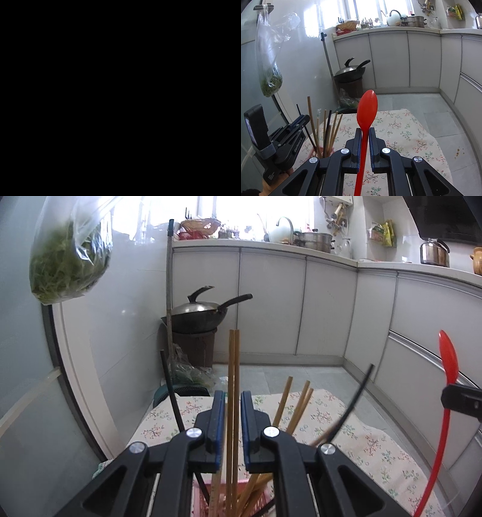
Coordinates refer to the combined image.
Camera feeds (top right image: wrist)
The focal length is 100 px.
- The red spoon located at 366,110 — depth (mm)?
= 118
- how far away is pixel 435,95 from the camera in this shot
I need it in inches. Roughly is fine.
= 40
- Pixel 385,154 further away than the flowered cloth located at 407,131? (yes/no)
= No.
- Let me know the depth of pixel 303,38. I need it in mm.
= 593
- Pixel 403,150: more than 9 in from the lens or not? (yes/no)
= Yes.
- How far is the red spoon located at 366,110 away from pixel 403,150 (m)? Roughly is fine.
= 0.29
